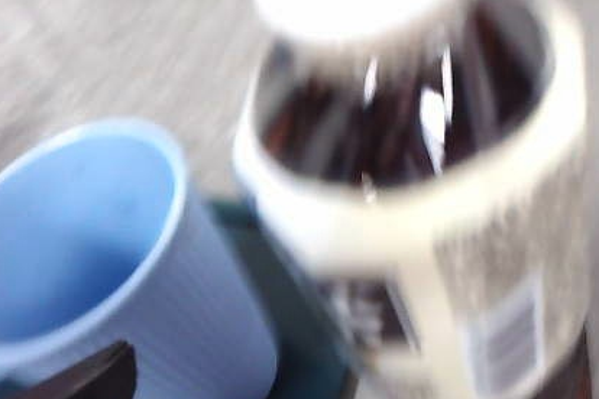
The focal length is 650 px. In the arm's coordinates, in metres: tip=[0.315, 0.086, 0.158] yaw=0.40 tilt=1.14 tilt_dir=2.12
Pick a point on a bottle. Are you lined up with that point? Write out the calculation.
Bottle: pixel (436, 220)
Going straight down, the gripper lands at: (379, 359)
Offset right in the picture ≈ 0.019 m
Offset up in the picture ≈ -0.003 m
Picture right, in the arm's axes = (cos(yaw), sin(yaw)) = (cos(0.40), sin(0.40)) = (0.921, 0.389)
Picture up, in the arm's axes = (-sin(yaw), cos(yaw)) = (-0.389, 0.921)
Move = offset right · picture right + offset up · picture up = 0.019 · (0.921, 0.389) + (-0.003) · (-0.389, 0.921) = (0.019, 0.005) m
New position = tip + move = (0.315, 0.086) + (0.019, 0.005) = (0.334, 0.091) m
Length of the move = √(0.019² + 0.005²) = 0.01965 m
Lined up (within 0.02 m)? 0.01965 < 0.02, so yes
